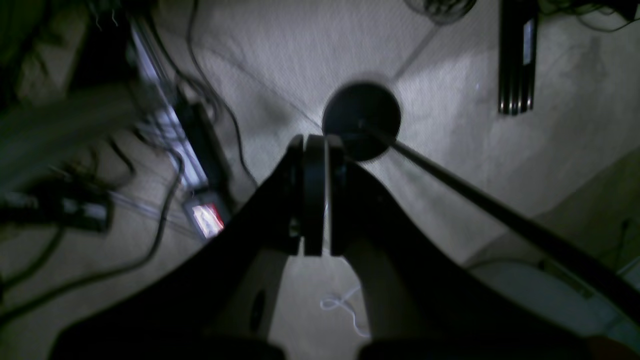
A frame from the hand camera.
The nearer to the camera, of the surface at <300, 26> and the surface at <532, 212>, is the surface at <300, 26>.
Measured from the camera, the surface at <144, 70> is 22.0 inches away.
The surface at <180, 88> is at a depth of 24.7 inches.
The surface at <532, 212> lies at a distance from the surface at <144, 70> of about 51.2 inches.
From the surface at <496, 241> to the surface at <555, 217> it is 10.3 inches.
